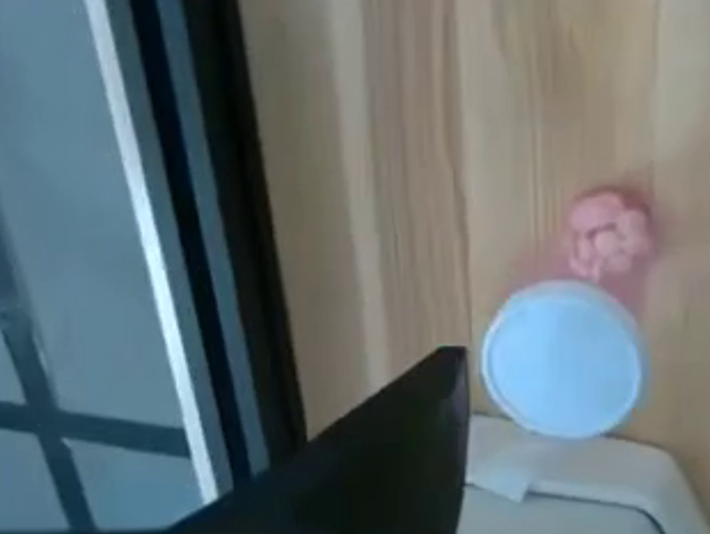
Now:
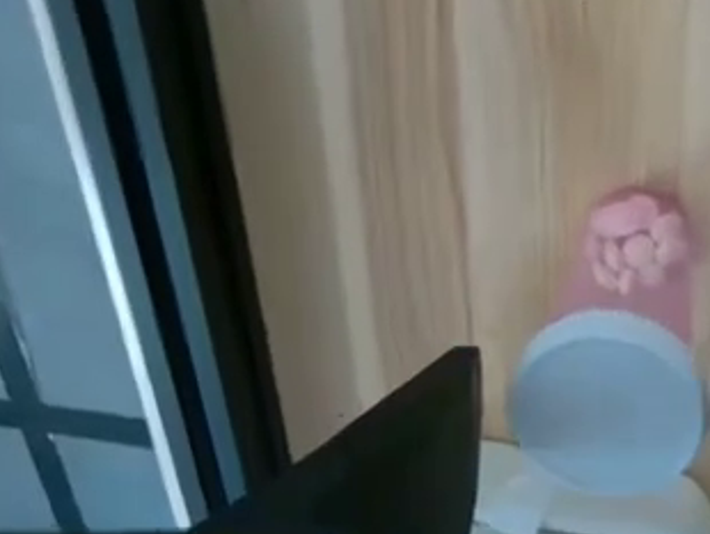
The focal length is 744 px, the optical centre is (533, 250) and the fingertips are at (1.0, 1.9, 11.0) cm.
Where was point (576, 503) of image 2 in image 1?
[557, 464]
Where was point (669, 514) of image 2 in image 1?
[643, 479]
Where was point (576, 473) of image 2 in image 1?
[554, 435]
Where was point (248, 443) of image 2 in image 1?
[272, 421]
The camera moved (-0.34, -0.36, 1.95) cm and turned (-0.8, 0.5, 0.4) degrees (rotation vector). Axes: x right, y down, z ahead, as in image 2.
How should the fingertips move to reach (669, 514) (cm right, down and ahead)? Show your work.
Match in image 1: (643, 479)
Lens distortion: small
With the camera's turn undone = (643, 479) rotated by (0.8, -0.5, -0.4) degrees = (637, 467)
Parallax in y = 467 - 514 = -47 px
Pixels from centre = 467 - 250 = 217 px
Depth = (focal length · move down - pixels from centre · move ahead) / parallax = (744 · (-0.36) - 217 · 1.95) / (-47) = (-267.84 - 423.15) / (-47) = -690.99 / (-47) = 14.7 cm
Right of the camera = (x - centre x) · depth / focal length = (669 - 533) · 14.7 / 744 = 2.7 cm
Down from the camera = (y - centre y) · depth / focal length = (514 - 250) · 14.7 / 744 = 5.2 cm
From the fingertips = (right, down, depth) - fingertips = (2.7, 5.2, 14.7) - (1.0, 1.9, 11.0) = (1.7, 3.3, 3.7) cm
If I closed now, would that point be between the fingertips? no
